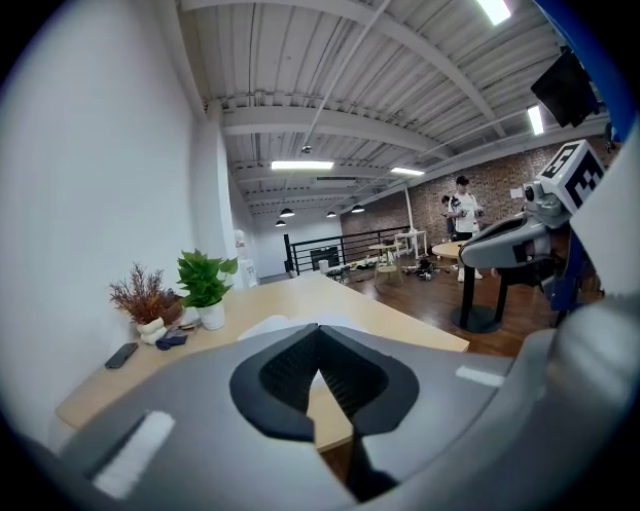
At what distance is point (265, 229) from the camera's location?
17.495 ft

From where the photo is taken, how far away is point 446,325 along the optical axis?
123.9 centimetres

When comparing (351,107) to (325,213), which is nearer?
(351,107)

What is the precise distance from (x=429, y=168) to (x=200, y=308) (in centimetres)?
578.8

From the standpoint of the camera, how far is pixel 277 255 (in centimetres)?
546.4

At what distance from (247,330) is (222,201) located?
1.561 m

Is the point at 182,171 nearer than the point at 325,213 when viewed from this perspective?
Yes

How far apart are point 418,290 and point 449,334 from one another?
2.288 metres

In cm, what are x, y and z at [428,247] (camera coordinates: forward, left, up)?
(458.1, -364.1, 25.0)

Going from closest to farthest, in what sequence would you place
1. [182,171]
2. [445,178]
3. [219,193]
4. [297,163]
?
[182,171], [219,193], [297,163], [445,178]

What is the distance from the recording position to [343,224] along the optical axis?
18.980ft

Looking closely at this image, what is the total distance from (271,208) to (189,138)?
436.1cm

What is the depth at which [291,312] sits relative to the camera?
57.3cm

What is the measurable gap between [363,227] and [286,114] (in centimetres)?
454.6

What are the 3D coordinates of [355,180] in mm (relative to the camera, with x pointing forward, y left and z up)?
(4807, -1210, 2529)

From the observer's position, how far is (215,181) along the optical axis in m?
1.310

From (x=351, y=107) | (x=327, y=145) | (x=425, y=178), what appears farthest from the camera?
(x=425, y=178)

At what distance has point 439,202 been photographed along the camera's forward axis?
407.1cm

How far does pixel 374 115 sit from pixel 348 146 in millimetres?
1044

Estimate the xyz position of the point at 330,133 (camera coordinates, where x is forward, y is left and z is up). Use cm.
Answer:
(204.4, -18.4, 194.4)

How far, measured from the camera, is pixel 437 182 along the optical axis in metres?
3.959

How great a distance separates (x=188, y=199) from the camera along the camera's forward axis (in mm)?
1104

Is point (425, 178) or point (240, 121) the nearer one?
point (240, 121)
